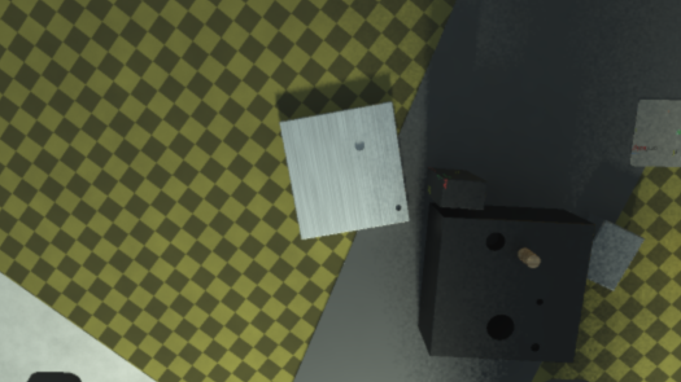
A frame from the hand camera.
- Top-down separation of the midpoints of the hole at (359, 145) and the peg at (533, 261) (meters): 0.145
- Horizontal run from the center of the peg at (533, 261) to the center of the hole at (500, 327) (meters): 0.061
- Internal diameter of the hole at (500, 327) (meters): 0.022
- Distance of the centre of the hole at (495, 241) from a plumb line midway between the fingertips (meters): 0.140
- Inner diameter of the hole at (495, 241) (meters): 0.015
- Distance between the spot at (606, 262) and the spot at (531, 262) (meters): 0.100
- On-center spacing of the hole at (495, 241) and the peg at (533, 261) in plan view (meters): 0.024
